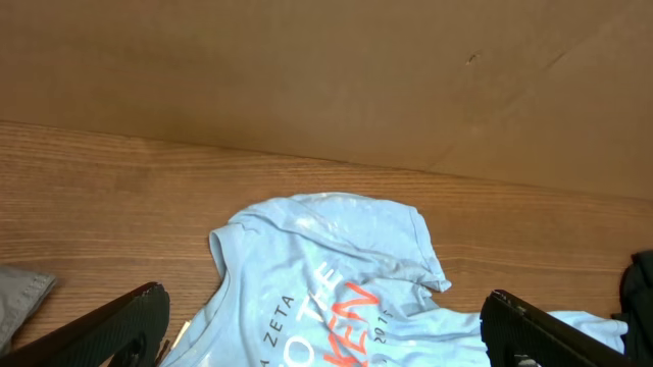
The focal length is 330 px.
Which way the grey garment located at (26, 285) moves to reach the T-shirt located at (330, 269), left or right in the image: right.
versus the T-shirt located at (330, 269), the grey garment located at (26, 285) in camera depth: closer
